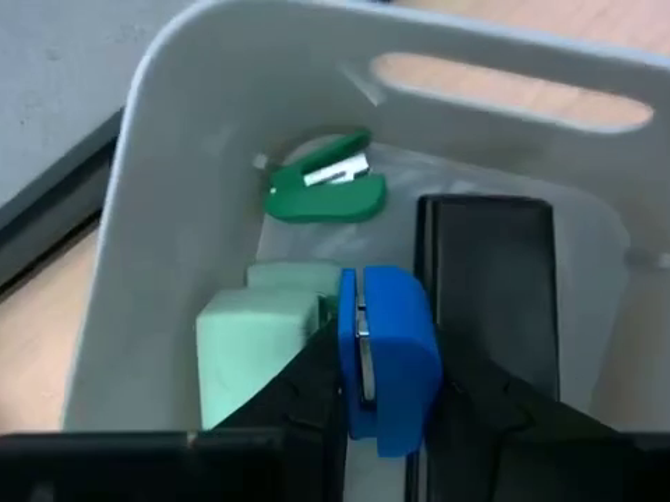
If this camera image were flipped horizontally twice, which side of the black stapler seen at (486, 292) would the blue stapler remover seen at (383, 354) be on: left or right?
left
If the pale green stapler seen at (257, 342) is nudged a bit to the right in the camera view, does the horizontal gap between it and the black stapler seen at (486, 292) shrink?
yes
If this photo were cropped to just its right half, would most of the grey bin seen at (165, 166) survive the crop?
no
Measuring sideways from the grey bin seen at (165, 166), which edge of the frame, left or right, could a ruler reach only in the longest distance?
right
